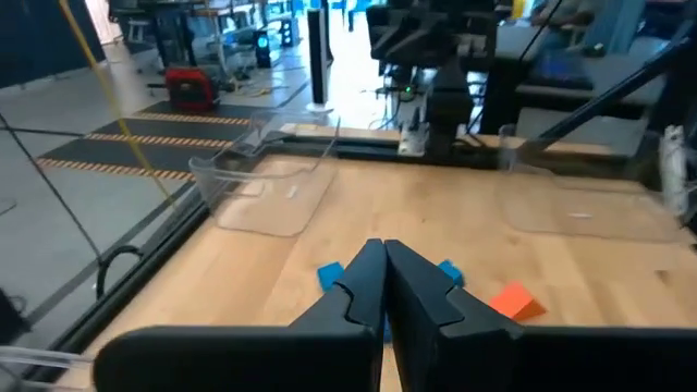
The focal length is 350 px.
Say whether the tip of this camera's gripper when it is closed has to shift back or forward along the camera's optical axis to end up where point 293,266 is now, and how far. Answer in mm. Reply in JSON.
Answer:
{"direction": "forward", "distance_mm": 355}

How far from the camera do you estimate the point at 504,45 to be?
39.73 inches

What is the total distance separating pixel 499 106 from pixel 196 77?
348.4 cm

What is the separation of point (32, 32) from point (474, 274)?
19.233 feet

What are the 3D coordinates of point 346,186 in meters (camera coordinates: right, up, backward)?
(-0.008, 0.024, -0.638)

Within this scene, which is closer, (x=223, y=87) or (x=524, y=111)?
(x=524, y=111)

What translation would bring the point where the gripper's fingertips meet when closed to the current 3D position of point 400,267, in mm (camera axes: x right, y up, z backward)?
(2, 3, 23)

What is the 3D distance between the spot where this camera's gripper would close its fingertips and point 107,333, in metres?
0.41

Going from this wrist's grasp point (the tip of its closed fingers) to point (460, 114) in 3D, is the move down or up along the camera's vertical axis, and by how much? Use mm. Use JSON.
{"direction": "up", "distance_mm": 174}

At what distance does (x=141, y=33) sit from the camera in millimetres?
4406

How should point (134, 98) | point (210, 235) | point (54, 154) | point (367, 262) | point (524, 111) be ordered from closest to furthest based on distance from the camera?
point (367, 262) → point (210, 235) → point (524, 111) → point (54, 154) → point (134, 98)

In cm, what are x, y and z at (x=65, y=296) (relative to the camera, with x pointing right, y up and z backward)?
(-131.0, -44.4, -160.1)

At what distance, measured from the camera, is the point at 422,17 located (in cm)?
43.4

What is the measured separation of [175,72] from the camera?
3.67 meters

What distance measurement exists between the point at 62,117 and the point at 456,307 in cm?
481.4

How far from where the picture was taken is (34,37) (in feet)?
13.88

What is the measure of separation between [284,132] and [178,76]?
3504 millimetres

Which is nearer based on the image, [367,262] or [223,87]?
[367,262]

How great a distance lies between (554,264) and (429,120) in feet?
1.10

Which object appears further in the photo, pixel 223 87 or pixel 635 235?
pixel 223 87

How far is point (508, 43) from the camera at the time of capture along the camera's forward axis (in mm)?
1021

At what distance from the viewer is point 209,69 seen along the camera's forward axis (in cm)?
415.5

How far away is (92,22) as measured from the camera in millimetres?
4546

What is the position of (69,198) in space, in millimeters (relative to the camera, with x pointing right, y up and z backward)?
(-1946, 9, -2407)

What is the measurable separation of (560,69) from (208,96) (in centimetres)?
349.8

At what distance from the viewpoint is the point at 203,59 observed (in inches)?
173.57

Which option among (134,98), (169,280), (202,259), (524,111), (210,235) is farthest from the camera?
(134,98)
